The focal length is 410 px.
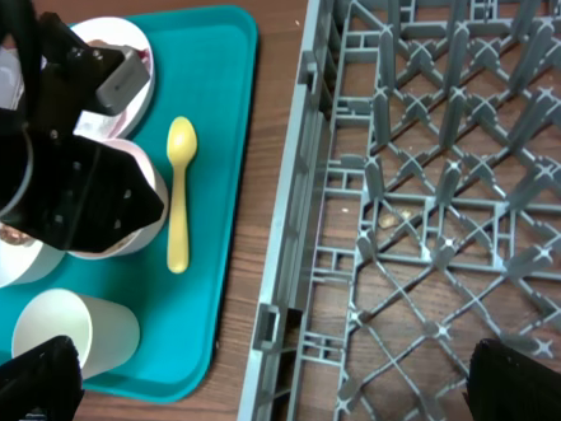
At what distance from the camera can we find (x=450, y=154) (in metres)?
0.36

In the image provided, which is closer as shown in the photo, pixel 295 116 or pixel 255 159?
pixel 295 116

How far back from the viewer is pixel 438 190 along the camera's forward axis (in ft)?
1.06

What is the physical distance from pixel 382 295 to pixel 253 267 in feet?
0.38

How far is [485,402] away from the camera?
8.9 centimetres

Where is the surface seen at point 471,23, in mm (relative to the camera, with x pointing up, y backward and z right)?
(169, -372, 172)

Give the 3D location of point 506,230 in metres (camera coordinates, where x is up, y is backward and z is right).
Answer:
(-0.016, -0.325, 0.177)

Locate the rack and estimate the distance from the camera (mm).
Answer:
(316, 134), 333 mm

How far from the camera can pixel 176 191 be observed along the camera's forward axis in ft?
1.34

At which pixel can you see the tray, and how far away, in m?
(229,110), 0.431 m

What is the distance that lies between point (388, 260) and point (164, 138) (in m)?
0.27

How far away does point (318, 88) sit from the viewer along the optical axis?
1.093 ft

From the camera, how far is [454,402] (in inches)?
12.05

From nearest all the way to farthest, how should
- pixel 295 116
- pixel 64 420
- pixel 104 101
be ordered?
pixel 64 420 → pixel 104 101 → pixel 295 116

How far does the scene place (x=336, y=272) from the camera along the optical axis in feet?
1.14

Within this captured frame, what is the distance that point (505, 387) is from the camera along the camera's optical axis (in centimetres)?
8.1

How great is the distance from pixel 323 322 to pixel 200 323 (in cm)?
11.4

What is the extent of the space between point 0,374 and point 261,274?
31.0 cm

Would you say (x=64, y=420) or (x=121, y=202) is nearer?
(x=64, y=420)
